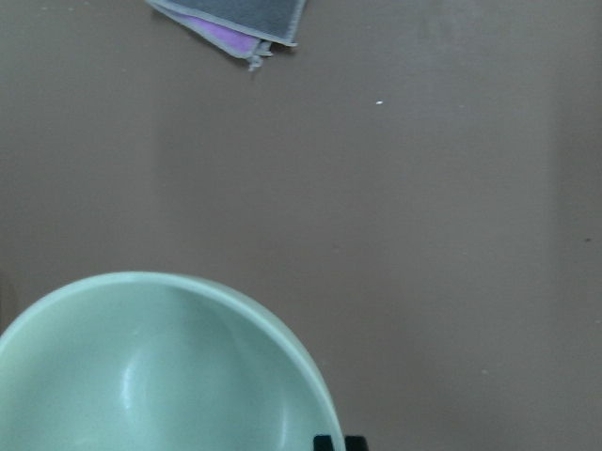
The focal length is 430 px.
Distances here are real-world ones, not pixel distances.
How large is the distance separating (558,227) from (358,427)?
22.0cm

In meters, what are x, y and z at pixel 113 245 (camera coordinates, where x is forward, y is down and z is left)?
(0.392, 0.019, 0.170)

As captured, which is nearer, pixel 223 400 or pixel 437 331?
pixel 223 400

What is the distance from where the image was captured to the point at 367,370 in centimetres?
35.1

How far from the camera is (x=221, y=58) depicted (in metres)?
0.37

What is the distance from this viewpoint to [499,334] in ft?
1.08

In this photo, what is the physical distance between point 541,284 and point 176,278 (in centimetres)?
26.8

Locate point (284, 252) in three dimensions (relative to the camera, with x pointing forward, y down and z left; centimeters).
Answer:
(36.2, 2.4, 1.5)

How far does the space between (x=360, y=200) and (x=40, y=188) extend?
0.970ft

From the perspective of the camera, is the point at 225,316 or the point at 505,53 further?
the point at 505,53

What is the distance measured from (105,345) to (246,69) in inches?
9.97

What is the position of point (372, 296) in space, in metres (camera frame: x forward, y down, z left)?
(0.349, 0.058, -0.056)

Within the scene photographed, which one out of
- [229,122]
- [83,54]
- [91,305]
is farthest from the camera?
[83,54]

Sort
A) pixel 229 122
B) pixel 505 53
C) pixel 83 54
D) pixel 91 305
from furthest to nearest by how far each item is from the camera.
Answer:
pixel 83 54, pixel 229 122, pixel 505 53, pixel 91 305

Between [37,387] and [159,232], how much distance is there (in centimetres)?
20.5

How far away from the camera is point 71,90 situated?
1.300ft

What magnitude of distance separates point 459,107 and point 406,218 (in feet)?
0.31

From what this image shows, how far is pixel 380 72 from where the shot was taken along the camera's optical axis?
1.129 ft

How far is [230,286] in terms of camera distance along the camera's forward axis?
1.219ft

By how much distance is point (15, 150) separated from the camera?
40.9cm

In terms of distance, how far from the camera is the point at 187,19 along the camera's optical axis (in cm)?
37.2

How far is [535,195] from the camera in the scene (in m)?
0.32

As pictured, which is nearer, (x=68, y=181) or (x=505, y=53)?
(x=505, y=53)
